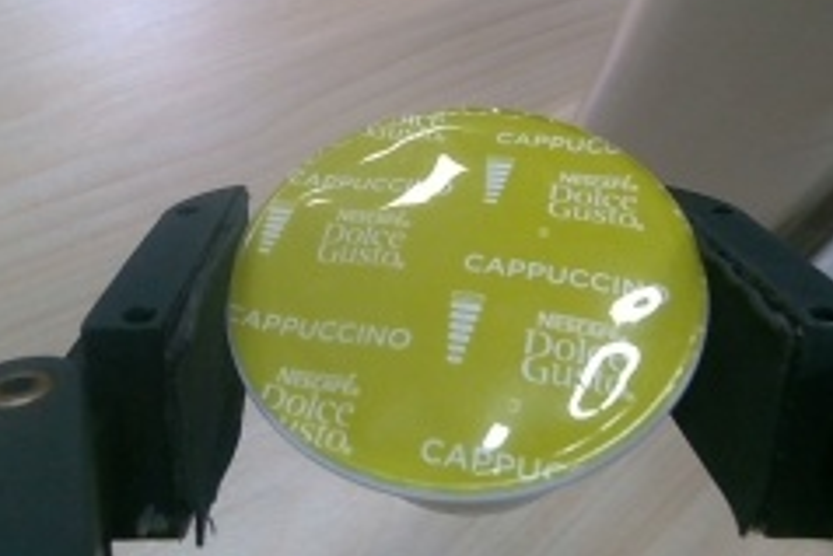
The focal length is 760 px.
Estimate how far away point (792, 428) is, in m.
0.069
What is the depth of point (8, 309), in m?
0.211
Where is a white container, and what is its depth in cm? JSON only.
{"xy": [799, 29], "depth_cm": 15.4}
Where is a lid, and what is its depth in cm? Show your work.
Pixel: (467, 312)
Edge pixels: (232, 305), (705, 305)
Span in pixels = 705 − 232 = 473 px
Actual span ≈ 4.9 cm
Depth = focal length × actual span ÷ span in pixels = 760 × 4.9 ÷ 473 = 7.9 cm
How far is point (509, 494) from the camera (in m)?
0.069
